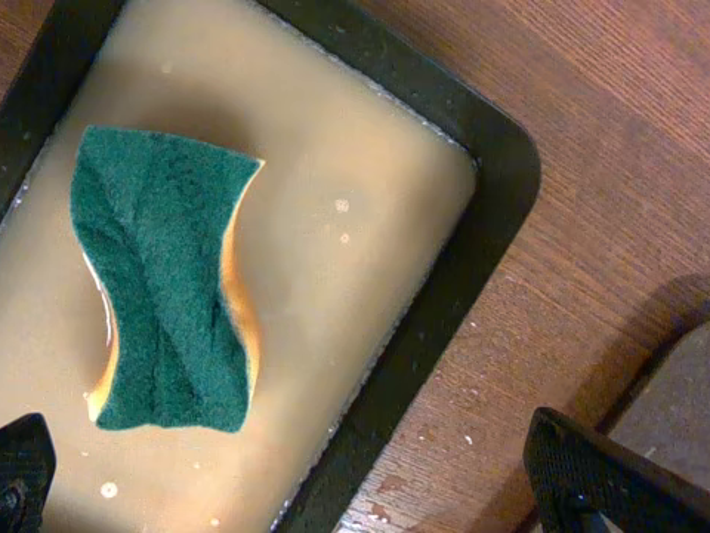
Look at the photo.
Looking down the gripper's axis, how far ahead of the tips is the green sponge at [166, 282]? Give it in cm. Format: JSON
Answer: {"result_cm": 9.3}
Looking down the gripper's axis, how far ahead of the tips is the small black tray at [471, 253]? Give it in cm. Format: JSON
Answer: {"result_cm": 12.3}
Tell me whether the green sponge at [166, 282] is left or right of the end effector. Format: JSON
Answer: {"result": "left"}
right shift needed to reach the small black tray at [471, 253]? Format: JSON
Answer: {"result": true}
